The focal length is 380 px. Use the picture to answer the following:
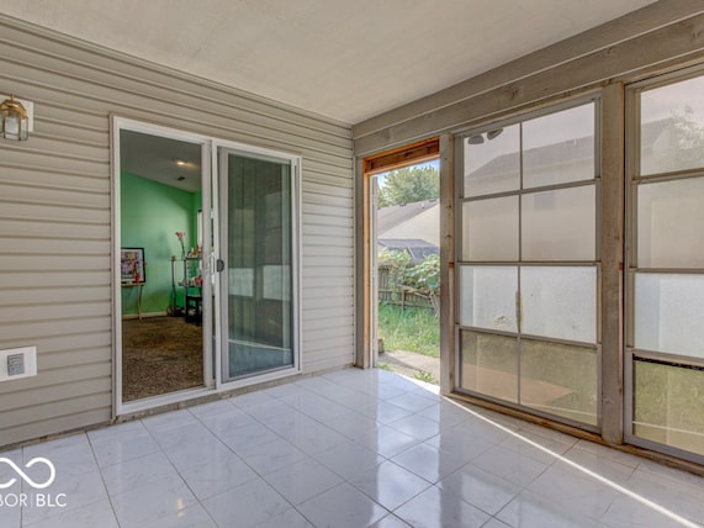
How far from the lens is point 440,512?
1739 mm

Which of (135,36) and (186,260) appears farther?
(186,260)

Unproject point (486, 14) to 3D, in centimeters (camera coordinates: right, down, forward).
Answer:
(80, -148, 227)

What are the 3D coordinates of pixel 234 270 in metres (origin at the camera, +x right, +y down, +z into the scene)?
(-1.02, 0.06, 3.28)

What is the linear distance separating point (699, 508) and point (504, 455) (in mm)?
854

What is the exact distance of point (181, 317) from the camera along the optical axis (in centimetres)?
702

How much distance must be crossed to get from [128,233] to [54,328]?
4948mm

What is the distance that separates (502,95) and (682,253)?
1.59 metres

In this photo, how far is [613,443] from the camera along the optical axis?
93.4 inches

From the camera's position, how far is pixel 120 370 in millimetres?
2638

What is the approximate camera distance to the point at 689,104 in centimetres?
218

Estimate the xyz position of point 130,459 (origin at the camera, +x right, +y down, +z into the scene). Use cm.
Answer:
(-129, 113, 218)

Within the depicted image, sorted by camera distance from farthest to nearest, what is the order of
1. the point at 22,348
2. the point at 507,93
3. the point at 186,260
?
1. the point at 186,260
2. the point at 507,93
3. the point at 22,348

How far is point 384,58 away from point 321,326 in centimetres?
249

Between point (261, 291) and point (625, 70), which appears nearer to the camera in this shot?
point (625, 70)

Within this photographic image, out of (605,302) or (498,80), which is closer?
(605,302)

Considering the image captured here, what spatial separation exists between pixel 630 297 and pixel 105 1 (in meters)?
3.55

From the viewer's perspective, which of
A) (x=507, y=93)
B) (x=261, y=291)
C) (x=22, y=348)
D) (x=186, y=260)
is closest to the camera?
(x=22, y=348)

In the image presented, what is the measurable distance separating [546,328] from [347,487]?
176 cm

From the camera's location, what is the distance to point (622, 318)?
238 cm

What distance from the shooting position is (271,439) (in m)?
2.44

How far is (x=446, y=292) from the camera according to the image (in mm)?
3262

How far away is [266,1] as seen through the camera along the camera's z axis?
2140mm
